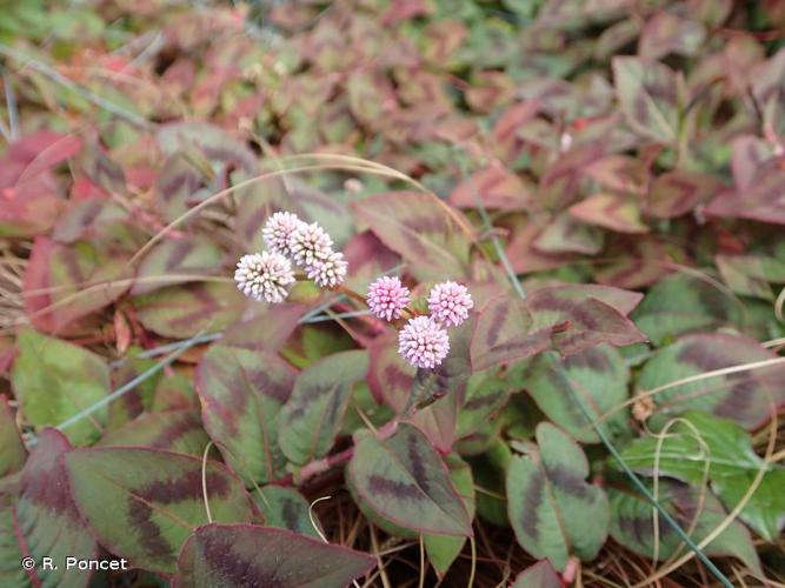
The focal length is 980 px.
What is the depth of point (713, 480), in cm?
16.3
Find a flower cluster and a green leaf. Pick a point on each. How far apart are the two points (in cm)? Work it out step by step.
Flower cluster: pixel (281, 255), depth ≈ 13.2 cm
Green leaf: pixel (151, 501), depth ≈ 14.0 cm
Gap in the image plane ≈ 4.0 cm
Depth gap = 14.0 - 13.2 = 0.8 cm
Distance = √(gap in the image plane² + depth gap²) = √(4.0² + 0.8²) = 4.1 cm
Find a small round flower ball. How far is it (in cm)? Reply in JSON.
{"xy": [264, 276], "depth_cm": 13.0}
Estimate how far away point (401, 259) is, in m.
0.184
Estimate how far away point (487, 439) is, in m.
0.164
